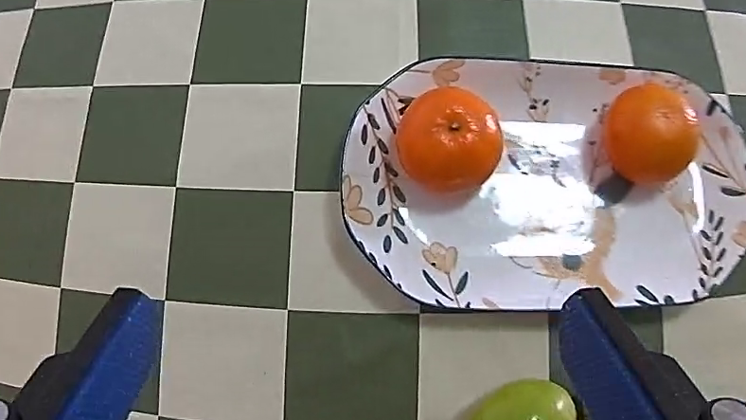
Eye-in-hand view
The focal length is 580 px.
Input: Would the gripper need to open less wide for the orange at (448, 136) than for the floral ceramic plate at (553, 227)?
Output: yes
Input: If a claw at its widest opening fit the floral ceramic plate at (553, 227) with no room to spare, could it pick up the orange at (448, 136)?
Output: yes
